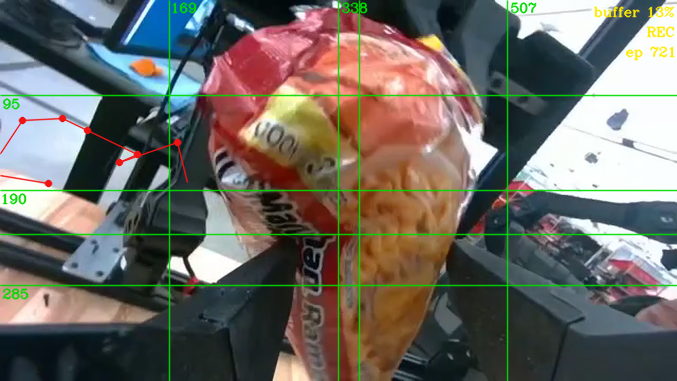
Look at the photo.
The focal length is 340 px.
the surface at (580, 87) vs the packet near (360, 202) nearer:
The packet near (360, 202).
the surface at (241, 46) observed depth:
9 centimeters.
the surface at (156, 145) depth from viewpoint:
77 centimeters.
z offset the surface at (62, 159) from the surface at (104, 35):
114 centimeters.
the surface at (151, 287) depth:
47 centimeters.
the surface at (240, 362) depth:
6 centimeters.
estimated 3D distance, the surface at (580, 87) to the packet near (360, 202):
16 centimeters.
